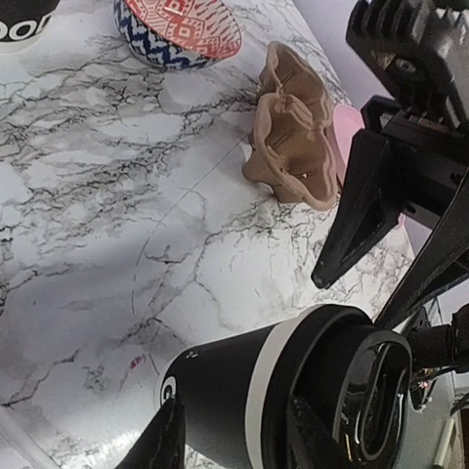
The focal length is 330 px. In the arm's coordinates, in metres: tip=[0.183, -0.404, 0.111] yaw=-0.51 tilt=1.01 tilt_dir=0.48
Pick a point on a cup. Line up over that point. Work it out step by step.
Cup: at (1, 24)
Going straight down, the gripper lands at: (116, 385)
Gap right in the image ≈ -0.122 m
Gap up in the image ≈ 0.194 m
Image right, in the arm's axes = (cos(yaw), sin(yaw)) = (cos(-0.51), sin(-0.51)) = (0.873, -0.488)
Image up, in the arm's axes = (-sin(yaw), cos(yaw)) = (0.488, 0.873)
Move = gap right * image right + gap up * image up = -0.122 * (0.873, -0.488) + 0.194 * (0.488, 0.873) = (-0.012, 0.229) m
Target = tip + move = (0.183, -0.404) + (-0.012, 0.229) = (0.171, -0.175) m
Length of the move = sqrt((-0.012)^2 + 0.229^2) = 0.229 m
Lined up before moving (within 0.02 m)? 0.229 >= 0.02, so no
